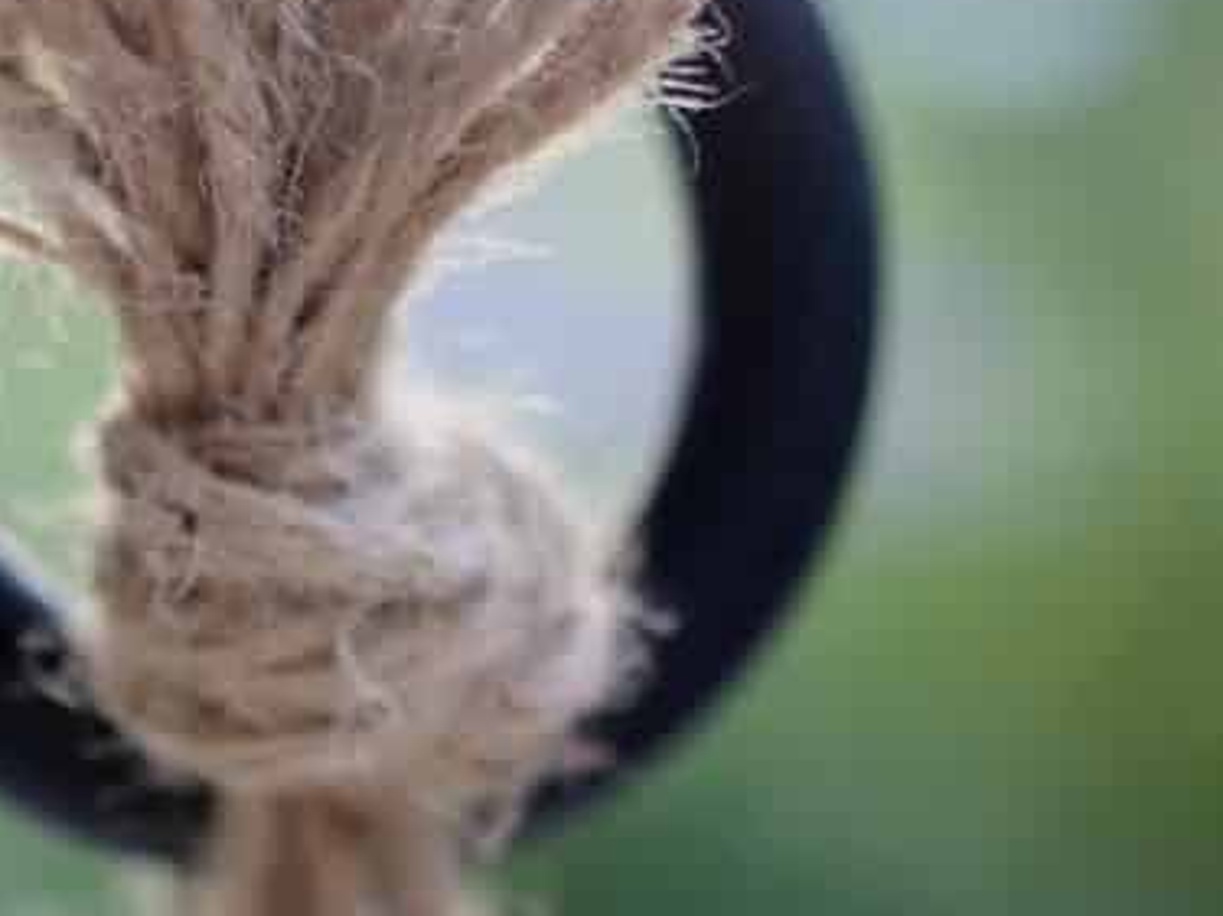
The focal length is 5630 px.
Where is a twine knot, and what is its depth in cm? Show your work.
Position in the image: (350, 601)
Edges: (102, 555), (624, 660)
Span in the image = √((624 − 102)² + (660 − 555)²) = 532 px
Real span ≈ 2.6 cm
Depth = focal length × real span ÷ span in the image = 5630 × 2.6 ÷ 532 = 27.5 cm
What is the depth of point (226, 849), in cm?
29.6
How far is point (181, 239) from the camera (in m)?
0.26
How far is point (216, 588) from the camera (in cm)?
27.0
